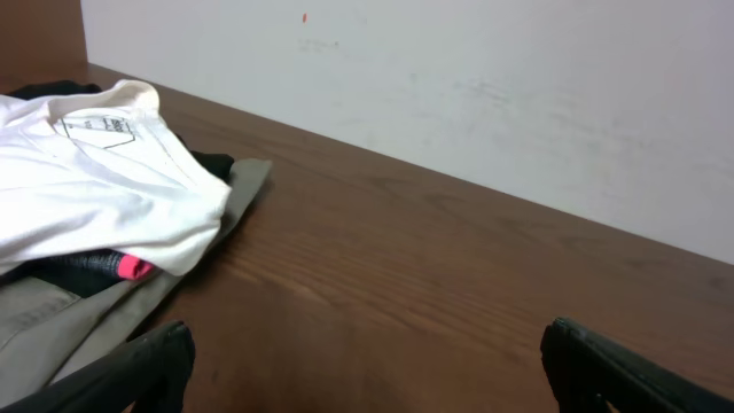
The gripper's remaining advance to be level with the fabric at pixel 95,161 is 16.7 cm.
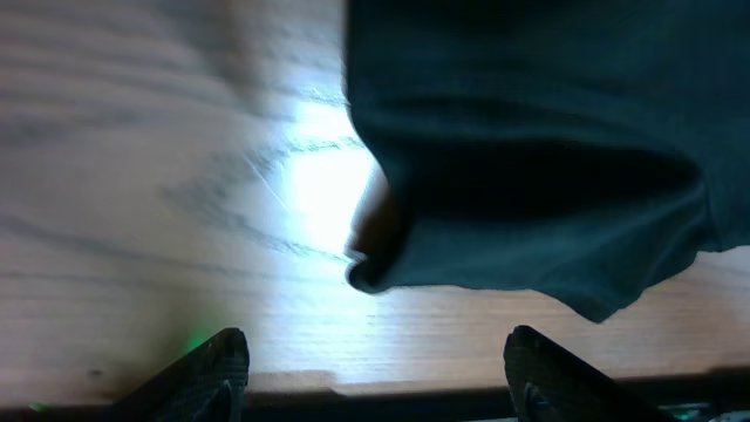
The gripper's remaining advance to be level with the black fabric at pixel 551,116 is 7.1 cm.
